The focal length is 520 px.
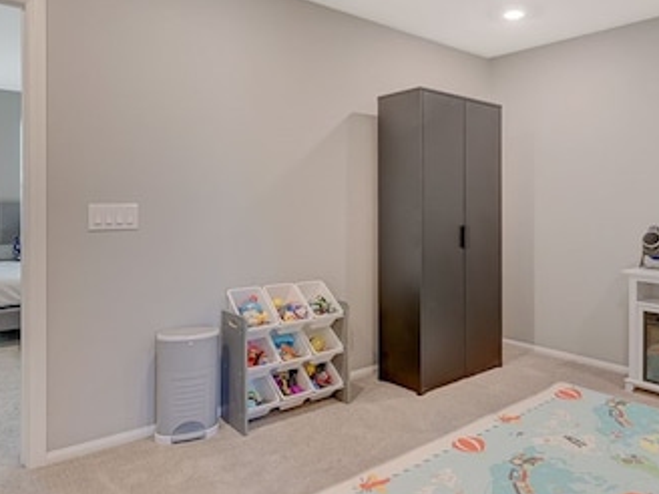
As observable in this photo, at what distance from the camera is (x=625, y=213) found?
3.61m

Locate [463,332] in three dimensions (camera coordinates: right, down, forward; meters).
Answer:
(0.97, 0.59, 3.64)

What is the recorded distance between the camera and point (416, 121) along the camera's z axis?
333cm

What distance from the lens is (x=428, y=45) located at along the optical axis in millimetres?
4091

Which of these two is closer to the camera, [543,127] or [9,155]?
[543,127]

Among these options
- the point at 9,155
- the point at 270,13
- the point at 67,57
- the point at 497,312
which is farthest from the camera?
the point at 9,155

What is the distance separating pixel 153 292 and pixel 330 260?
118cm

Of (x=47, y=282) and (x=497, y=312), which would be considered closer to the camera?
(x=47, y=282)

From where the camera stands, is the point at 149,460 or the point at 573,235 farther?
the point at 573,235

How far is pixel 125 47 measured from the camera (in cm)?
274

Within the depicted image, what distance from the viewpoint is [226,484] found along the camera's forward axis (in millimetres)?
2464

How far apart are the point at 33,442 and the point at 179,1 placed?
2338 mm

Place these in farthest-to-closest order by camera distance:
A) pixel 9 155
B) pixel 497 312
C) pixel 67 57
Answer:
pixel 9 155, pixel 497 312, pixel 67 57

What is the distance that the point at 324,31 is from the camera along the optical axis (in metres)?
3.46

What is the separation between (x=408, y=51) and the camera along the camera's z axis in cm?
396

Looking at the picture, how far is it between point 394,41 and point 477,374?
2603mm

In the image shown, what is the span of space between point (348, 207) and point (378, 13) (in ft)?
4.64

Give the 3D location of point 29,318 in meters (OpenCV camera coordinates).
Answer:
(-1.36, 0.31, 2.62)

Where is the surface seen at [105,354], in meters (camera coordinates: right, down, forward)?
(-1.11, 0.53, 2.84)

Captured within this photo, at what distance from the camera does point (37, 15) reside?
2.50m

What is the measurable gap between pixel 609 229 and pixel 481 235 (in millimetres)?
1011

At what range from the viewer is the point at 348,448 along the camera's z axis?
273 centimetres

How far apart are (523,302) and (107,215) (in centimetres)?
331
